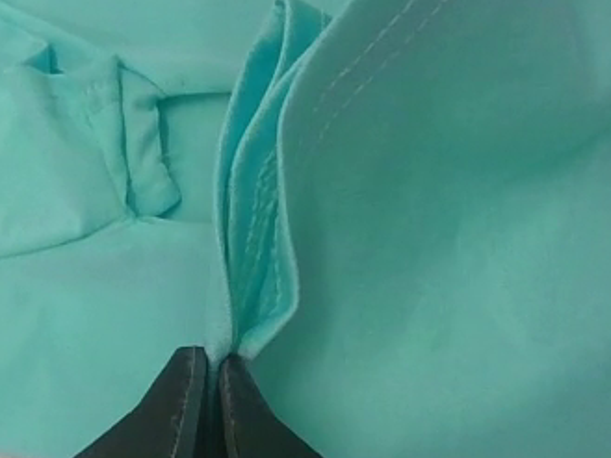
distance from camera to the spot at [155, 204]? I'd say 26.1 cm.
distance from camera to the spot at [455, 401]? I'd say 22.8 cm.
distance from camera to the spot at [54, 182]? I'd say 27.1 cm.
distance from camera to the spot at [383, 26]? I'd say 16.5 cm.
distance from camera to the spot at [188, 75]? I'd say 26.6 cm.
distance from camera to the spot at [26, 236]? I'd say 27.0 cm.
